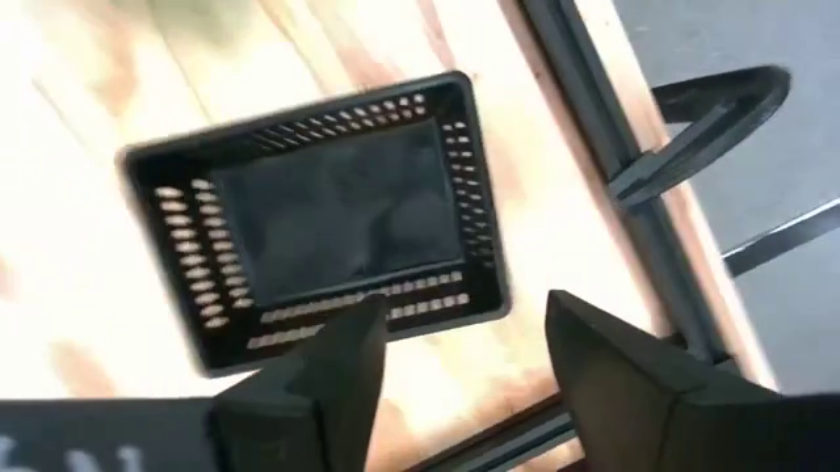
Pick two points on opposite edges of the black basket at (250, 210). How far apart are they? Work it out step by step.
True size ~ 15.9 cm
Edges: (164, 268), (490, 190)
Size in pixels = sqrt((490 - 164)**2 + (268 - 190)**2) = 335 px
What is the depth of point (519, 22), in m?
0.238
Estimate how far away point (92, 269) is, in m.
0.258
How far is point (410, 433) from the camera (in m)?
0.295
